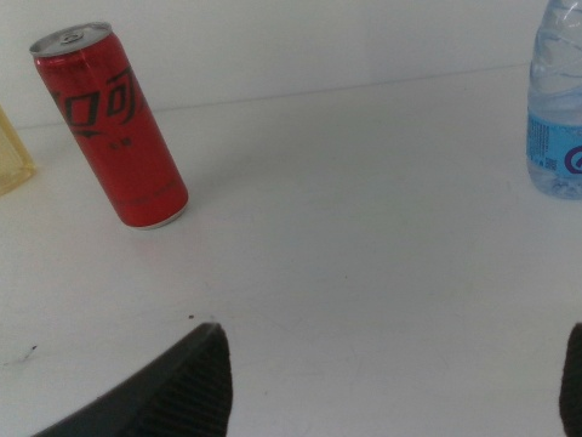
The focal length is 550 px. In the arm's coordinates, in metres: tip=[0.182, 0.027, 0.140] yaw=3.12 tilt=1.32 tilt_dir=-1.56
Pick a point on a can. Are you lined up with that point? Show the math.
Can: at (110, 128)
Where the gripper would land, going straight down: below the picture
Error right in the picture ~ -0.195 m
Error up in the picture ~ 0.269 m
Picture right, in the arm's axes = (cos(yaw), sin(yaw)) = (cos(3.12), sin(3.12)) = (-1.000, 0.022)
Picture up, in the arm's axes = (-sin(yaw), cos(yaw)) = (-0.022, -1.000)
Move = error right * picture right + error up * picture up = -0.195 * (-1.000, 0.022) + 0.269 * (-0.022, -1.000) = (0.189, -0.273) m
Target = tip + move = (0.182, 0.027) + (0.189, -0.273) = (0.371, -0.246) m
Length of the move = sqrt(0.189**2 + (-0.273)**2) = 0.332 m
Lined up (within 0.02 m)? 0.332 >= 0.02, so no
